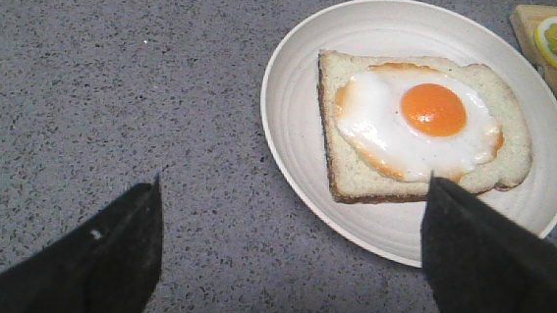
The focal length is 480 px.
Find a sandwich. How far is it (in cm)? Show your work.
Position in the image: (417, 121)
Edge pixels: (322, 127), (525, 120)
Size in the image = √((525 − 322)² + (127 − 120)²) = 203 px
Actual size ≈ 13.5 cm
Distance = focal length × actual size / size in the image = 480 × 13.5 / 203 = 31.9 cm
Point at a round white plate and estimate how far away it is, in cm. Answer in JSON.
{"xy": [301, 140], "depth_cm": 30.7}
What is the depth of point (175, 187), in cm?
28.3
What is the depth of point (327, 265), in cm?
26.8
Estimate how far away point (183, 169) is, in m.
0.290
